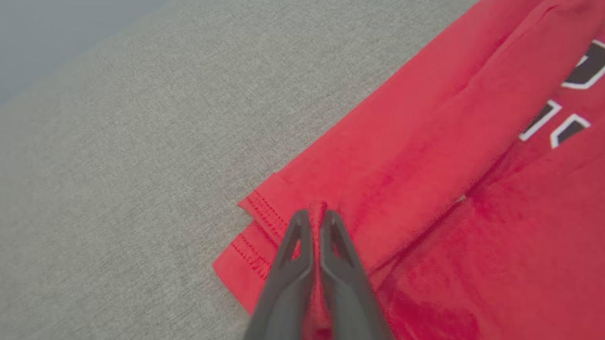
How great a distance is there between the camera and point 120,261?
15.1 cm

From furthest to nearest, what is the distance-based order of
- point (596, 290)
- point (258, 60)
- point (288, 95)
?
point (258, 60), point (288, 95), point (596, 290)

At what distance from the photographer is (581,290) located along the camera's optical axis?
0.10m

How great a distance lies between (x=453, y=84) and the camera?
0.14 m

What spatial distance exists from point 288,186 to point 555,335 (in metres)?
0.11

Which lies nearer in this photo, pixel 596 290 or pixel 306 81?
pixel 596 290

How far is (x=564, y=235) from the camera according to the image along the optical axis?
109mm

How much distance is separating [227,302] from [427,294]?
7.7 cm

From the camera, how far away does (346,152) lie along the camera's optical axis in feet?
0.46

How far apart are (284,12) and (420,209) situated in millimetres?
184

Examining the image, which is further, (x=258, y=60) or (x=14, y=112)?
(x=14, y=112)

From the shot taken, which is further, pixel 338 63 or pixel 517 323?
pixel 338 63

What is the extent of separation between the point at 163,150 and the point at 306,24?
12.4cm

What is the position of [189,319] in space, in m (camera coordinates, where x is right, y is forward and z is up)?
(-0.045, 0.130, -0.061)

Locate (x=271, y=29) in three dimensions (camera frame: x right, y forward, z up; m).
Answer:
(-0.021, 0.225, 0.098)

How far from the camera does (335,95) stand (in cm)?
17.4

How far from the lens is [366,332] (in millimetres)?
61

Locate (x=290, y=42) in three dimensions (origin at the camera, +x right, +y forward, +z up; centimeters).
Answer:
(-0.7, 21.0, 8.3)

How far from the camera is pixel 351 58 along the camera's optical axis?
7.35 inches

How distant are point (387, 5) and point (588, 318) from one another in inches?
7.78

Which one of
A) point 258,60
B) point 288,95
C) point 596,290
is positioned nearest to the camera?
point 596,290

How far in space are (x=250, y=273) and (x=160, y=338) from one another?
46mm

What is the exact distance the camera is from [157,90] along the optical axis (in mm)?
218
